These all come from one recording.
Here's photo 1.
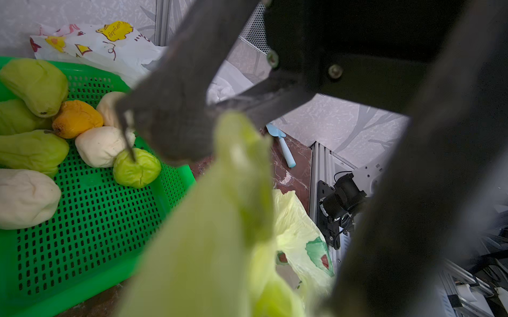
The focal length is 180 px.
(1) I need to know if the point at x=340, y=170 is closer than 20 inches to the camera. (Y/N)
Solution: N
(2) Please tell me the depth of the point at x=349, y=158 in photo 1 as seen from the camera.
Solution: about 31.2 inches
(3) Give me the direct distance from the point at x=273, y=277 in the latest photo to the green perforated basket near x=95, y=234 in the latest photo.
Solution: about 13.1 inches
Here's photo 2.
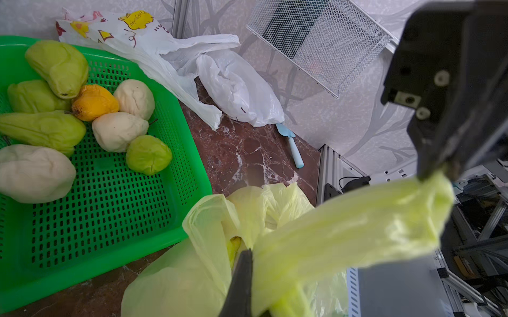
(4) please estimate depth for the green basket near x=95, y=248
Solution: about 10.6 inches
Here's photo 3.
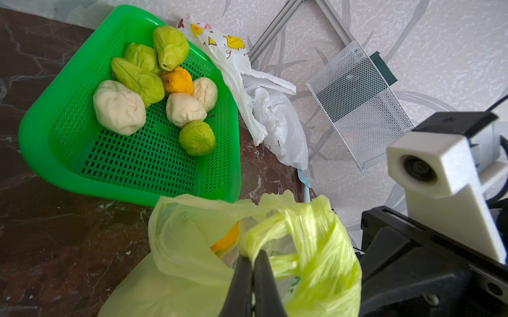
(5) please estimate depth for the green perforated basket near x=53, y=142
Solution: about 7.7 inches
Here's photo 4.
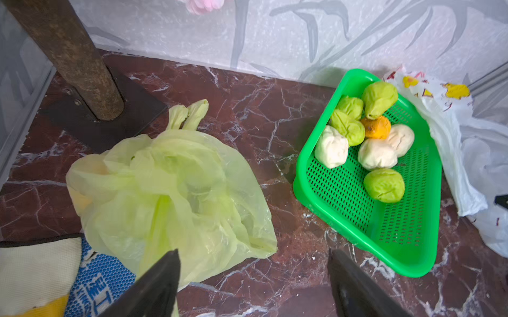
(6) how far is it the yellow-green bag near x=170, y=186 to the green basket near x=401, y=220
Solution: about 16.8 inches
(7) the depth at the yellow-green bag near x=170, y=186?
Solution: about 5.6 inches
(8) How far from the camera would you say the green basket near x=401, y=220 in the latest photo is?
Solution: about 14.1 inches
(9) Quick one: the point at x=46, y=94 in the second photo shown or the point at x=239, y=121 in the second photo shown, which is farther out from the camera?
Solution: the point at x=239, y=121 in the second photo shown
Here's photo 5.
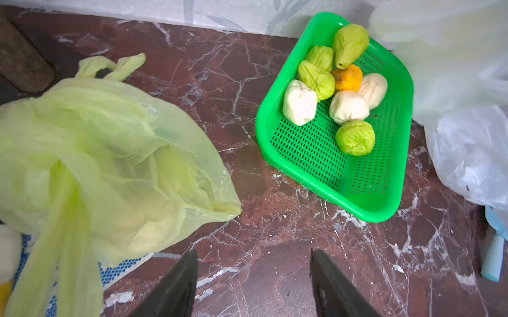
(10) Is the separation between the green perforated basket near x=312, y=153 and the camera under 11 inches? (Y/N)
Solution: N
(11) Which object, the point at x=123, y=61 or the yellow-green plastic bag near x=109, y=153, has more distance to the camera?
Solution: the point at x=123, y=61
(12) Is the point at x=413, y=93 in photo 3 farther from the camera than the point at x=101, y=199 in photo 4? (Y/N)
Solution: Y
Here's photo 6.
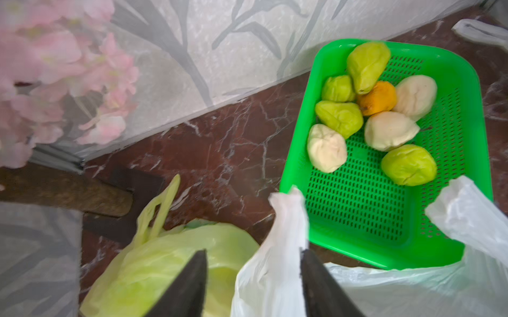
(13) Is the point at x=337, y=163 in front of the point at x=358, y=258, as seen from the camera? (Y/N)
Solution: N
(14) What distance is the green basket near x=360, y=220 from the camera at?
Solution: about 13.2 inches
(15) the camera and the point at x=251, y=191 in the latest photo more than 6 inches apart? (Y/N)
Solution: Y
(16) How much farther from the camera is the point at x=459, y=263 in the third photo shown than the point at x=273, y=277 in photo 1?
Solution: 1.3 inches
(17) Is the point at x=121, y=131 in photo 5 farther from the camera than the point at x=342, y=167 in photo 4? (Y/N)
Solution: N
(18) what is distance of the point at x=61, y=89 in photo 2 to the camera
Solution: about 11.2 inches
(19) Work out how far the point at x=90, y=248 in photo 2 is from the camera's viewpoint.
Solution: about 10.3 inches
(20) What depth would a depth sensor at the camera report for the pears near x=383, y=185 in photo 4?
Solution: about 14.7 inches
